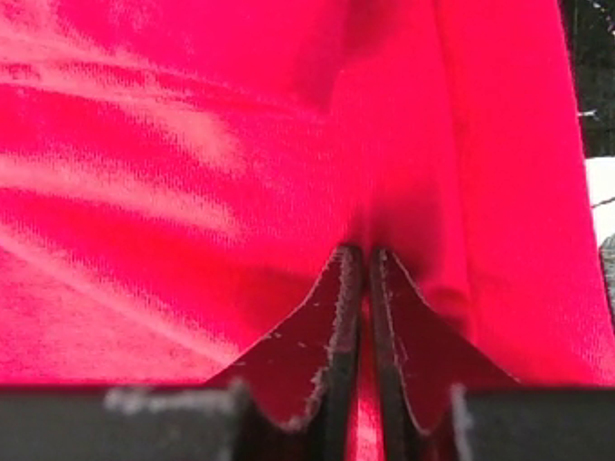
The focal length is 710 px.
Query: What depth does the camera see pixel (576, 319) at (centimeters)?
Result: 14.1cm.
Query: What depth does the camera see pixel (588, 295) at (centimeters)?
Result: 13.8cm.
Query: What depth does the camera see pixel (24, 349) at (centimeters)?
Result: 19.8cm.
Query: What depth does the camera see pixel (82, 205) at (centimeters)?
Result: 16.6cm.
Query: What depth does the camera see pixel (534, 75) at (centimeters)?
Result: 12.1cm.
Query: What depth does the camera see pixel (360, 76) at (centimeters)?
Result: 13.2cm.
